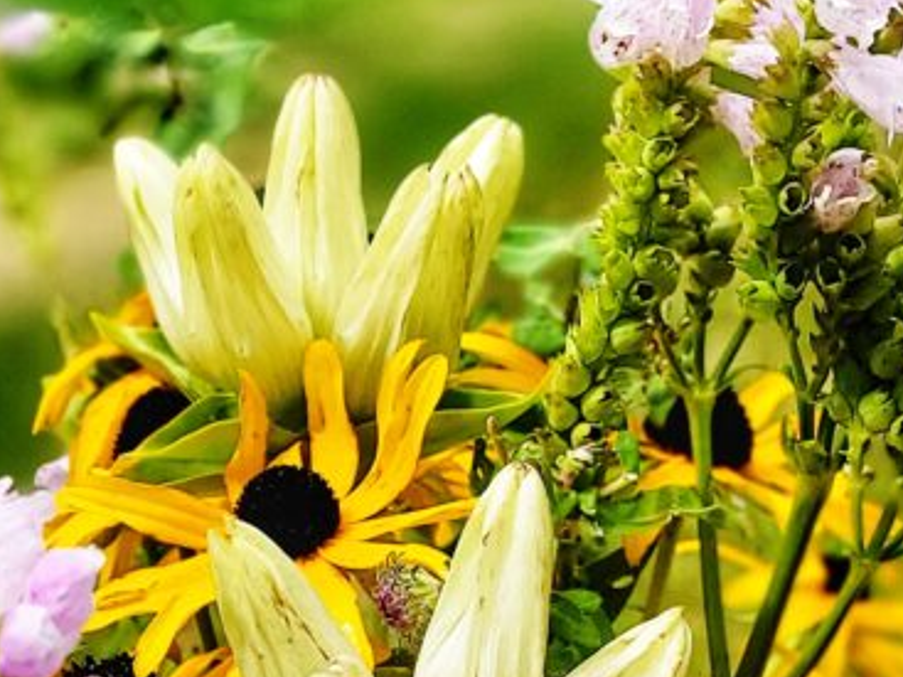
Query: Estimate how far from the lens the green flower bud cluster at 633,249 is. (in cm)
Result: 43.7 centimeters
